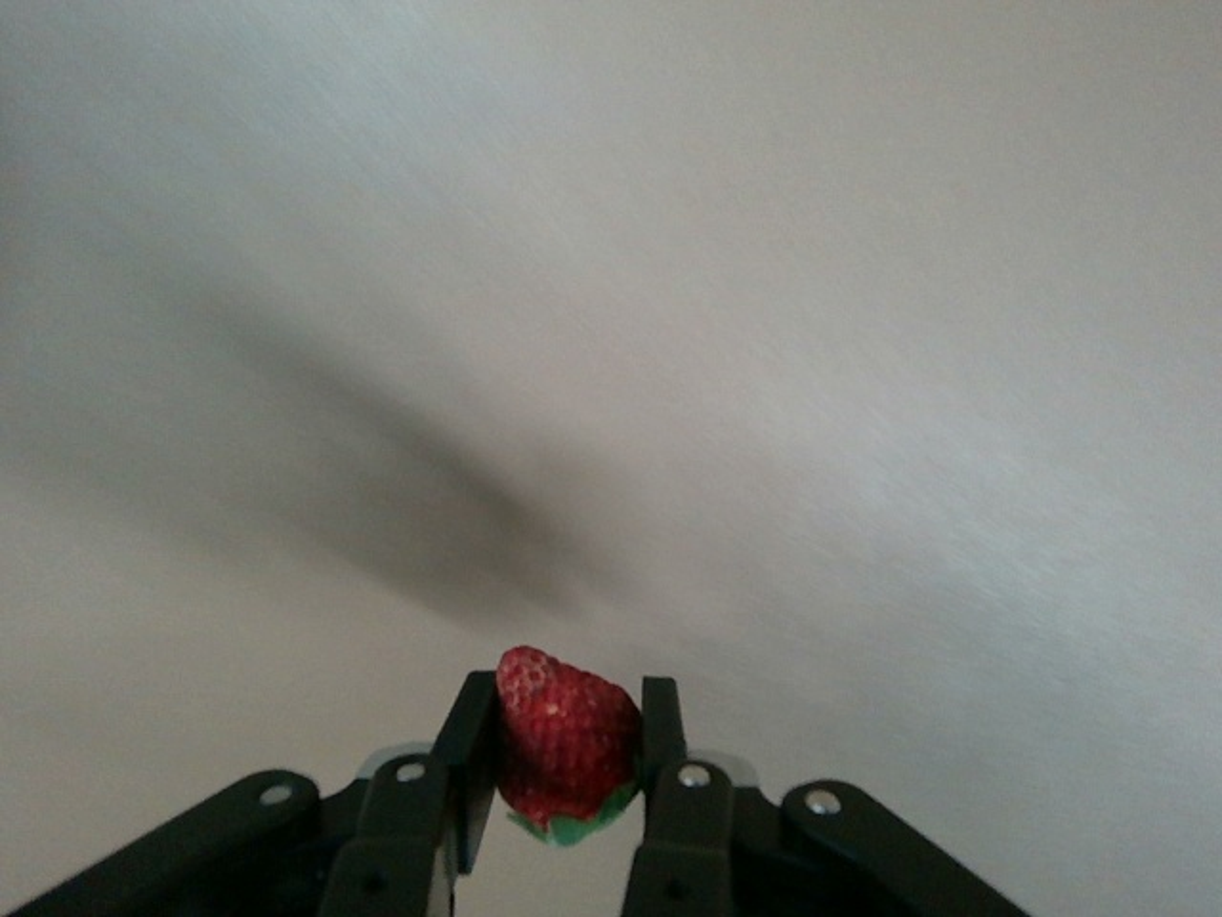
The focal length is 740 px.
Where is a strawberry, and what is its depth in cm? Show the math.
Location: (569, 725)
Opposite edges: (568, 665), (568, 843)
Apparent size = 843 − 665 = 178 px
Actual size ≈ 3.3 cm
Distance = focal length × actual size ÷ apparent size = 740 × 3.3 ÷ 178 = 13.7 cm
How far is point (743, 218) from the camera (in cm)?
18.7
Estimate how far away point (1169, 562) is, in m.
0.206
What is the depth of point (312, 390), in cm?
19.5
